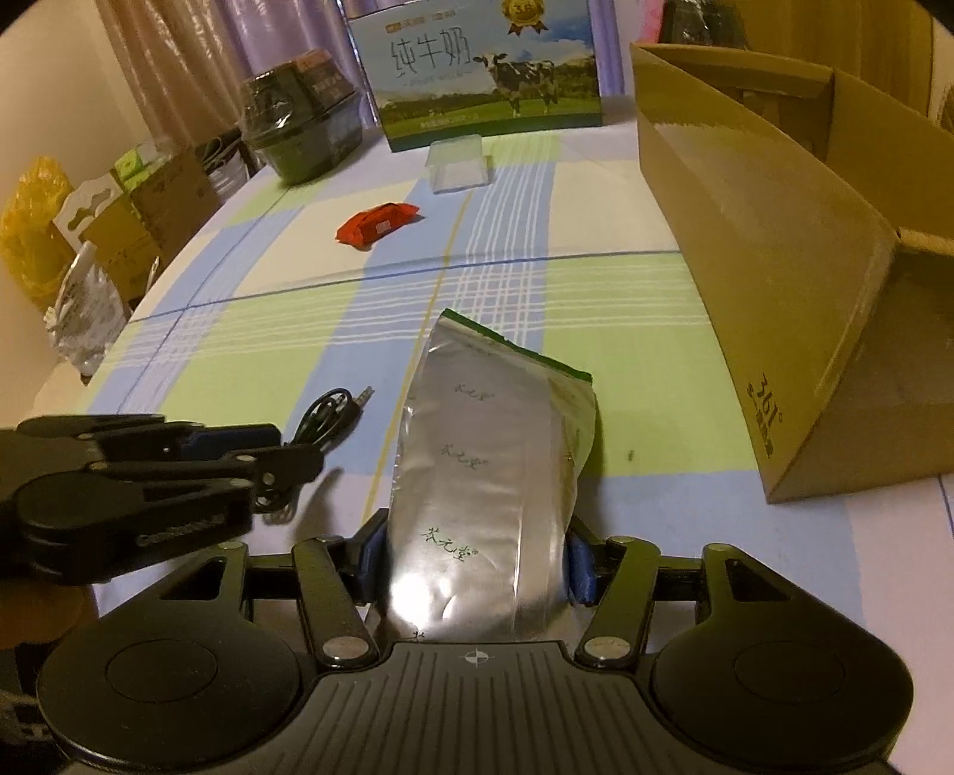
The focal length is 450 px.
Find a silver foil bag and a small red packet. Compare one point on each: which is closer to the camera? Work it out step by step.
Silver foil bag: pixel (495, 440), depth ≈ 12.9 cm
Small red packet: pixel (365, 227), depth ≈ 34.7 cm
Comparison: 12.9 < 34.7
Closer: silver foil bag
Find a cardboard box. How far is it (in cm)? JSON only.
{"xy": [816, 246], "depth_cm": 9.8}
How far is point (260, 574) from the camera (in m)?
0.083
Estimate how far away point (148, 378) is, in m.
0.325
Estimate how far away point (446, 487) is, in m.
0.120
